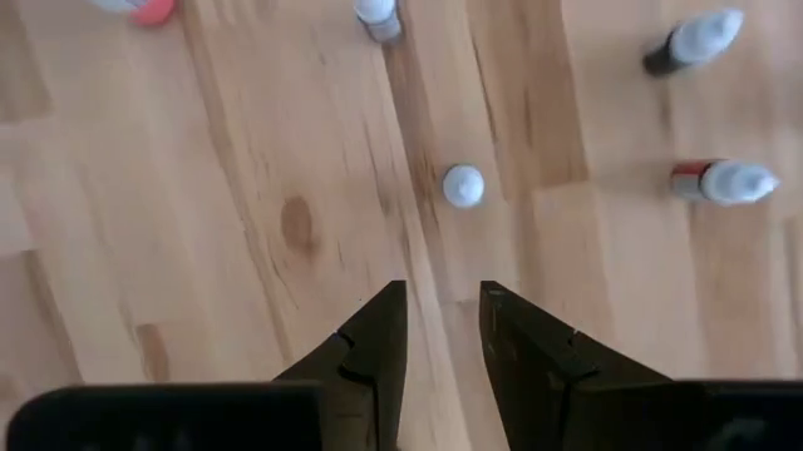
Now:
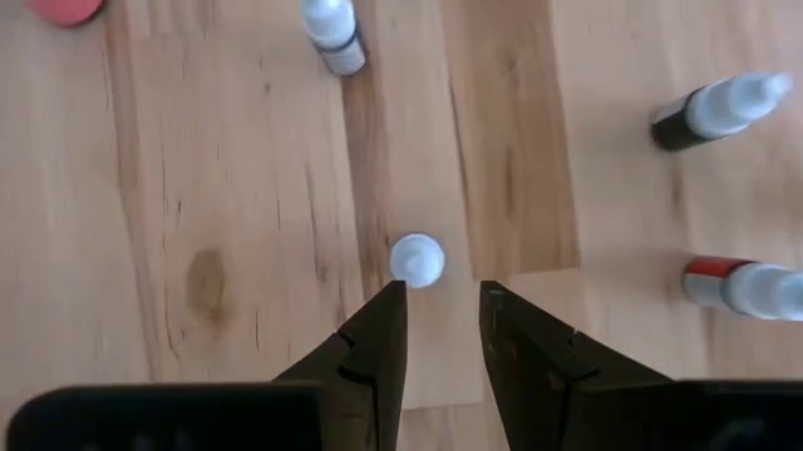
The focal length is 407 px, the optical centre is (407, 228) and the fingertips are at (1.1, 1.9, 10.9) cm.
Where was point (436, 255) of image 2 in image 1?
[477, 180]
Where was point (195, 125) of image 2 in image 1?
[267, 97]
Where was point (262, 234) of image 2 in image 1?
[335, 179]
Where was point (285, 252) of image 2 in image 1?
[354, 191]
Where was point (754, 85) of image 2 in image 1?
[716, 23]
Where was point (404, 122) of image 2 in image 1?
[437, 74]
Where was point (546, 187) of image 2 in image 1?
[558, 118]
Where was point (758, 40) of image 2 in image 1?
out of view
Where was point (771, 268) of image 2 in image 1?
[733, 164]
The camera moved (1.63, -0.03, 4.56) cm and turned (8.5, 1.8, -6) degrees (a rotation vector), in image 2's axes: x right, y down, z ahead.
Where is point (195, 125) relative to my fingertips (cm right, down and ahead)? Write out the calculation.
In image 1: (267, 97)
Lens distortion: small
With the camera's turn undone = (267, 97) rotated by (-8.5, -1.8, 6) degrees = (269, 146)
Disparity in x = 269 - 195 = 74 px
Pixels from centre = 269 - 407 = -138 px
Depth = (focal length × move right - pixels from centre × move ahead) / disparity = (407 × 1.63 - (-138) × 4.56) / 74 = (663.41 - (-629.28)) / 74 = 1292.69 / 74 = 17.5 cm
Right of the camera = (x - centre x) × depth / focal length = (195 - 407) × 17.5 / 407 = -9.1 cm
Down from the camera = (y - centre y) × depth / focal length = (125 - 228) × 17.5 / 407 = -4.4 cm
Offset = (right, down, depth) - fingertips = (-9.1, -4.4, 17.5) - (1.1, 1.9, 10.9) = (-10.2, -6.3, 6.6) cm
Between the fingers? no
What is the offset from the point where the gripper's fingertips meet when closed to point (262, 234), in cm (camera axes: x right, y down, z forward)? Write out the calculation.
In image 1: (335, 179)
Lens distortion: small
With the camera's turn undone = (335, 179) rotated by (-8.5, -1.8, 6) degrees = (325, 232)
Disparity in x = 325 - 262 = 63 px
Pixels from centre = 325 - 407 = -82 px
Depth = (focal length × move right - pixels from centre × move ahead) / disparity = (407 × 1.63 - (-82) × 4.56) / 63 = (663.41 - (-373.92)) / 63 = 1037.33 / 63 = 16.5 cm
Right of the camera = (x - centre x) × depth / focal length = (262 - 407) × 16.5 / 407 = -5.9 cm
Down from the camera = (y - centre y) × depth / focal length = (234 - 228) × 16.5 / 407 = 0.2 cm
Offset = (right, down, depth) - fingertips = (-5.9, 0.2, 16.5) - (1.1, 1.9, 10.9) = (-7.0, -1.7, 5.6) cm
Between the fingers? no
